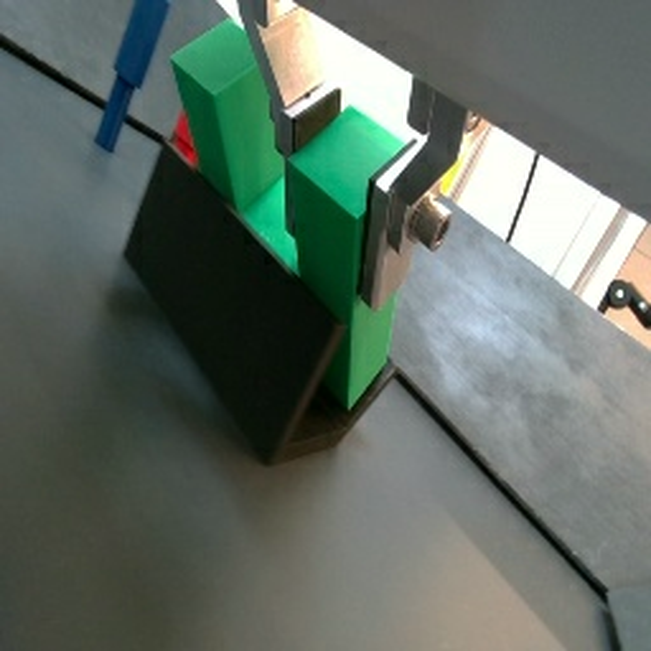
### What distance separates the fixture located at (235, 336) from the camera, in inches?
6.3 inches

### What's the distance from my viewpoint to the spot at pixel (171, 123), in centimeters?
49.7 centimeters

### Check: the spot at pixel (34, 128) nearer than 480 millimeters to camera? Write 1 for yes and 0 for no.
1

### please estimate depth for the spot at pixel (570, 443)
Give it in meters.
0.332 meters

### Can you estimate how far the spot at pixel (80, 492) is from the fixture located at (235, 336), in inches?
3.0 inches

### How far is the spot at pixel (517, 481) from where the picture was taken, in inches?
12.5 inches

